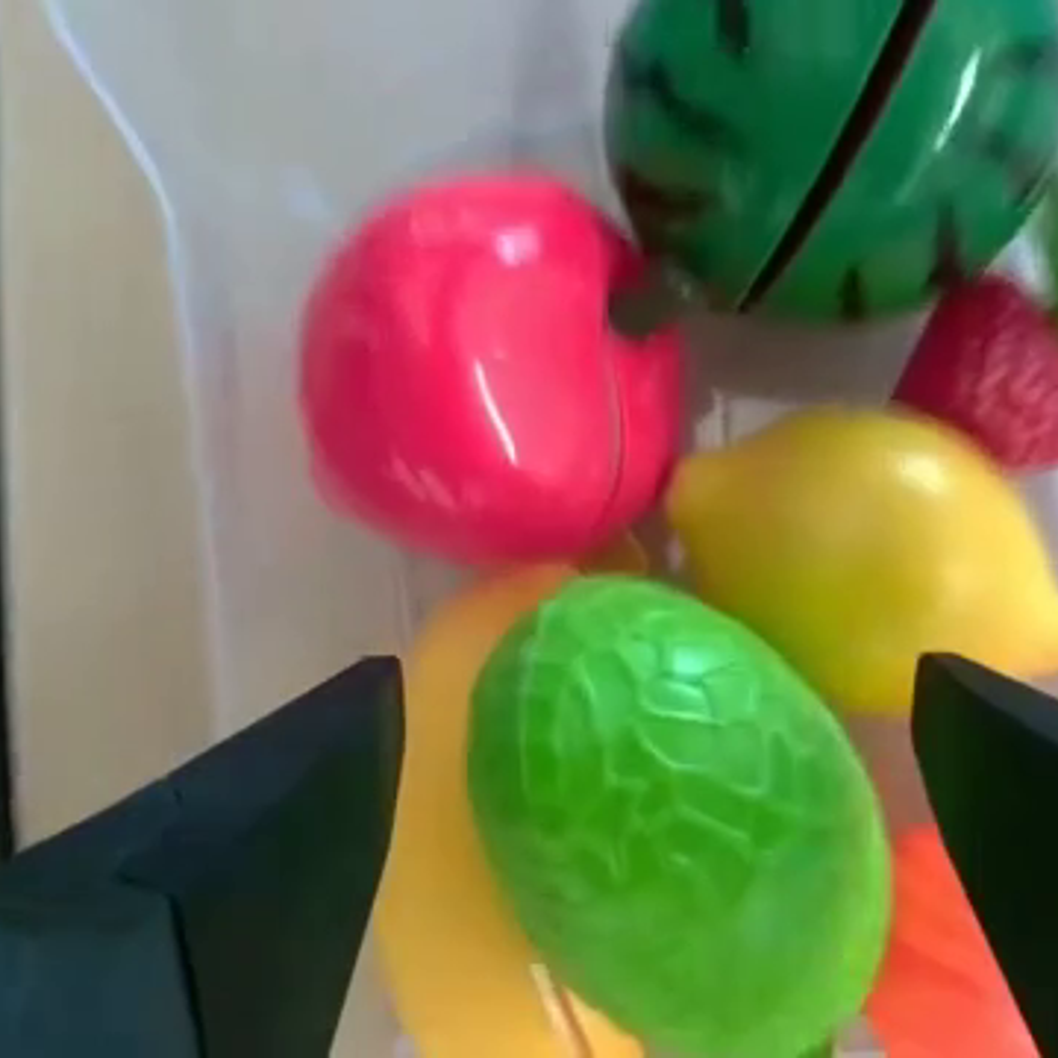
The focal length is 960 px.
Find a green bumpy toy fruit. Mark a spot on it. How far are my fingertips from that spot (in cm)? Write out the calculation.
Where the fingertips would meet: at (664, 694), depth ≈ 10.9 cm
Green bumpy toy fruit: at (674, 809), depth ≈ 10.5 cm
Forward = object depth − fingertip depth = 10.5 − 10.9 = -0.4 cm
Right of the fingertips ≈ 0.1 cm
Down from the fingertips ≈ 1.2 cm
Straight-line distance = √(forward² + right² + down²) = √((-0.4)² + 0.1² + 1.2²) = 1.3 cm
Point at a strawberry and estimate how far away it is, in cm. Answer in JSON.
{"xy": [1027, 365], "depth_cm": 13.6}
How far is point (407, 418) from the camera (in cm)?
13.3
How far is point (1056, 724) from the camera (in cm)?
8.4
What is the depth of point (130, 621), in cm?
19.5
